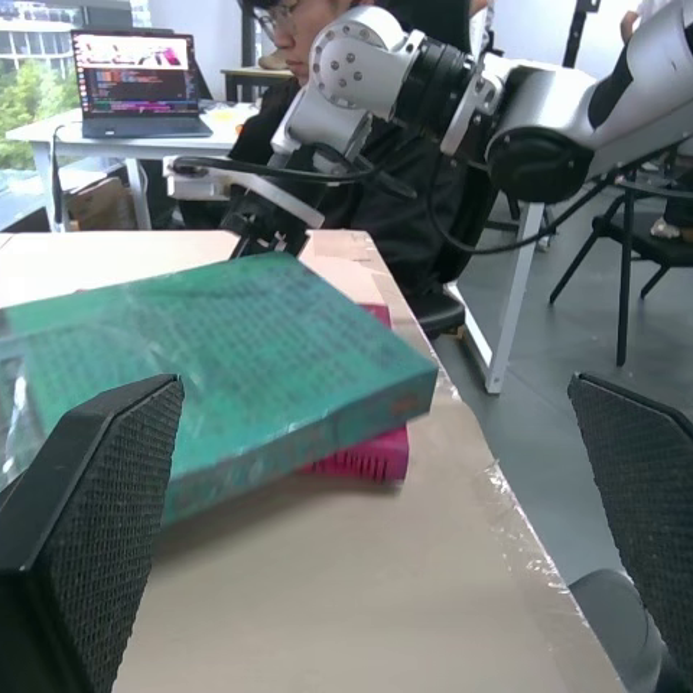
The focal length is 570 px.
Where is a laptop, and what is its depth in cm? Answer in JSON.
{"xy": [136, 72], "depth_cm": 129.3}
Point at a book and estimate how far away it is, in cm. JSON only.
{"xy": [152, 363], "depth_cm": 26.6}
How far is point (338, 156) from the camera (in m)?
0.386
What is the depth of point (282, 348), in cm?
29.6
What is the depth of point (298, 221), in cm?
39.9
